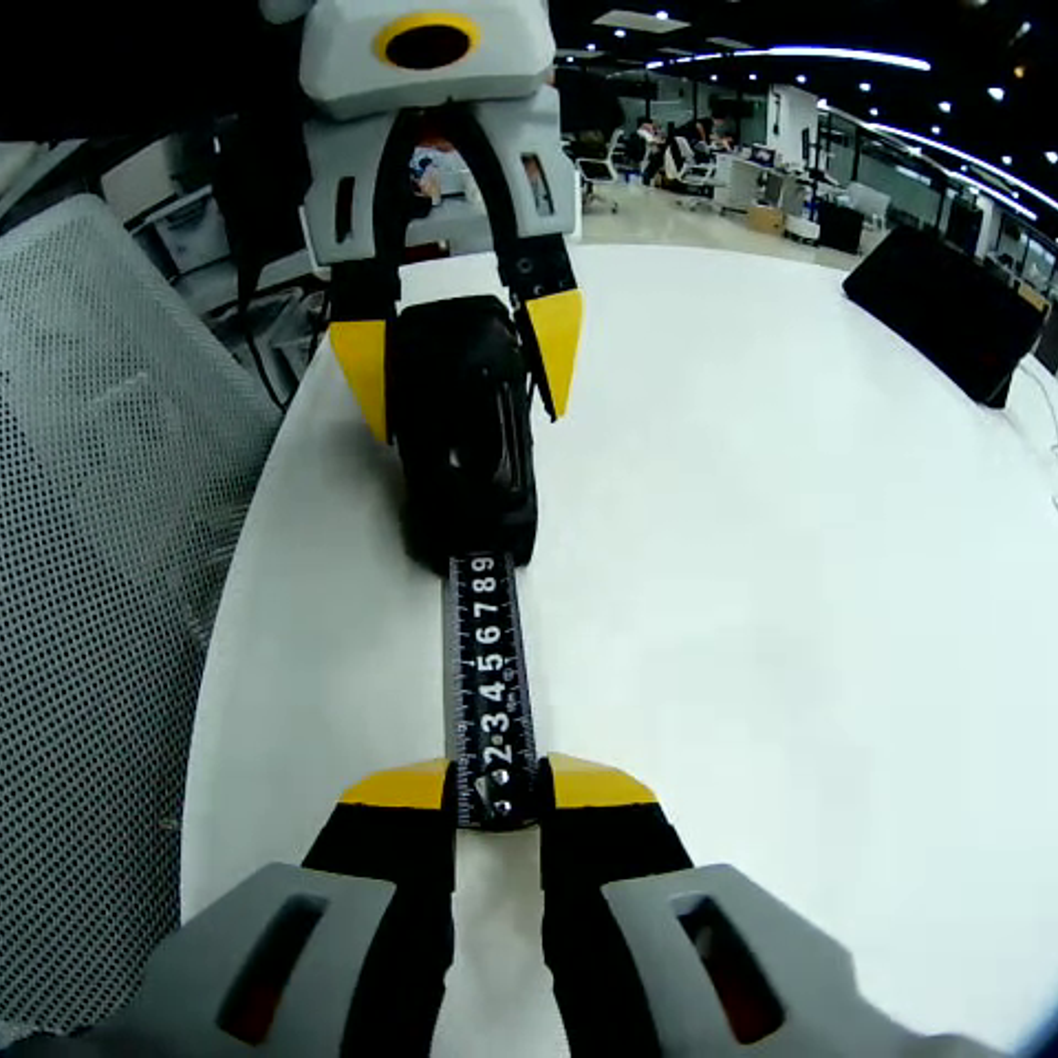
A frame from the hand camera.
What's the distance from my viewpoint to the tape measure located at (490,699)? 135 millimetres.
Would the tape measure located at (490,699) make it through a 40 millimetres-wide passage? Yes.
